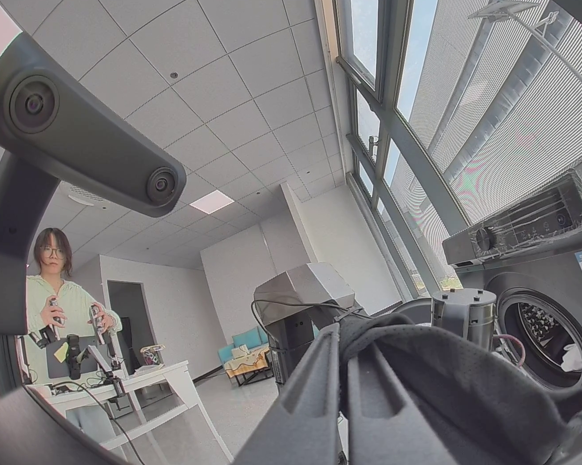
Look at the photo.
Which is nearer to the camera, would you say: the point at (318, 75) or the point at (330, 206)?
point at (318, 75)

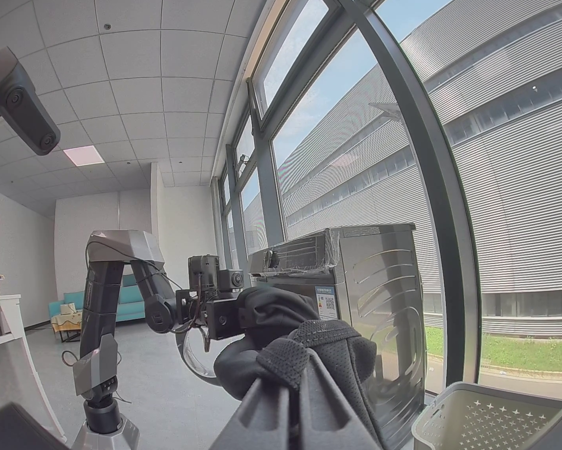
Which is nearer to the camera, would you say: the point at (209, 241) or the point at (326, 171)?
point at (326, 171)

